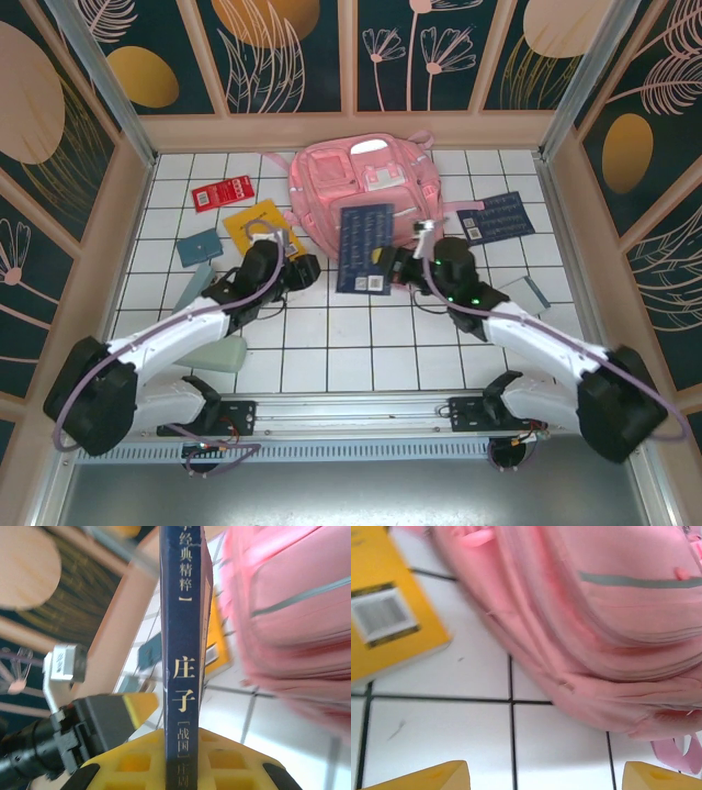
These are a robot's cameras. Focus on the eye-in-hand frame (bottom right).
Input: Along the viewing direction, how far away is the yellow book located at (367, 594)?
A. 177 millimetres B. 352 millimetres C. 89 millimetres D. 45 millimetres
Output: A
Input: Horizontal and vertical move so the jaws point at the yellow book located at (367, 594)?
A. left: 114 millimetres, then up: 39 millimetres B. left: 114 millimetres, then down: 39 millimetres C. right: 114 millimetres, then up: 39 millimetres D. right: 114 millimetres, then down: 39 millimetres
Output: A
